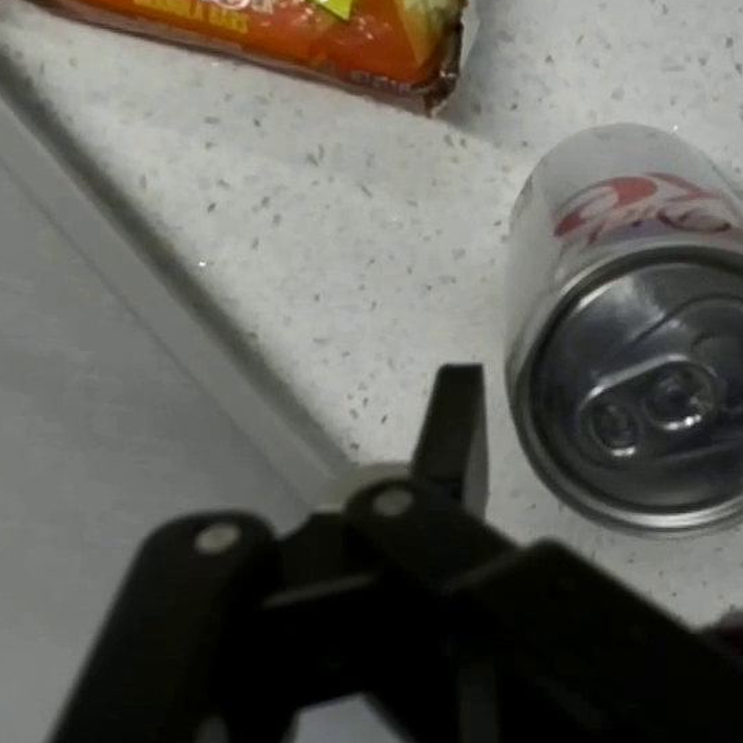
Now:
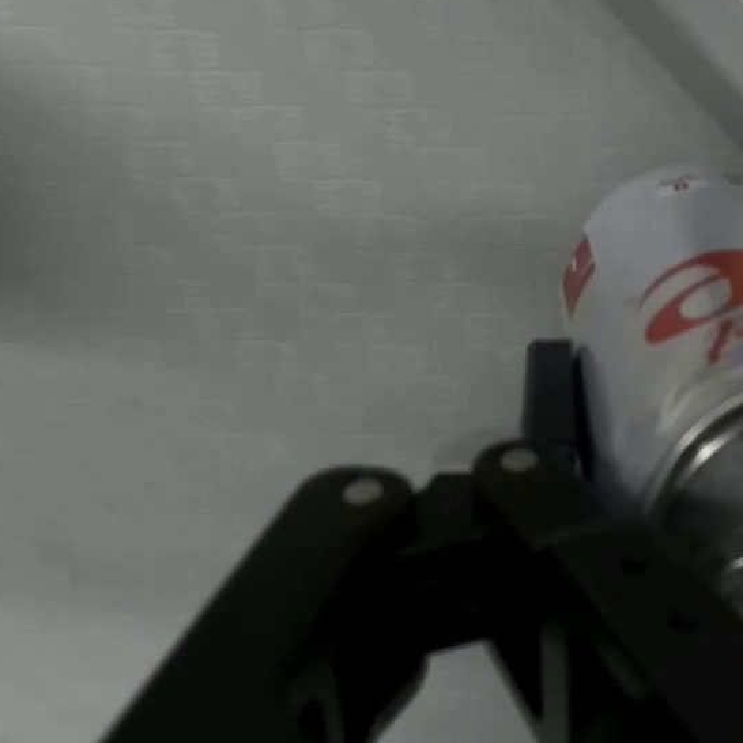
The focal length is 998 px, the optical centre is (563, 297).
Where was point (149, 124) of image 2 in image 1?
out of view
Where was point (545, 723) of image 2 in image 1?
on the gripper
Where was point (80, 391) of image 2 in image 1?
out of view
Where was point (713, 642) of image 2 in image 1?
on the gripper
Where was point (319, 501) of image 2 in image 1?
on the gripper
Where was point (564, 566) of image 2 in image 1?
on the gripper
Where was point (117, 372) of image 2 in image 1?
out of view
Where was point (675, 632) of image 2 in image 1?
on the gripper
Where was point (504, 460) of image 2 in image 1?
on the gripper
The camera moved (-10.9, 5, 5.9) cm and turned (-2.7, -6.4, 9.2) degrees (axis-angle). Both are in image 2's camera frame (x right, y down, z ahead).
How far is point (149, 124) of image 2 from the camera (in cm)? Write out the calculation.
Match in image 1: out of view, so can't triangulate
Depth by eye ≈ 21.5 cm
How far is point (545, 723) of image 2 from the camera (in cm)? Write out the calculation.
Match in image 1: it moves with the camera, so can't triangulate
Depth by eye ≈ 11.1 cm
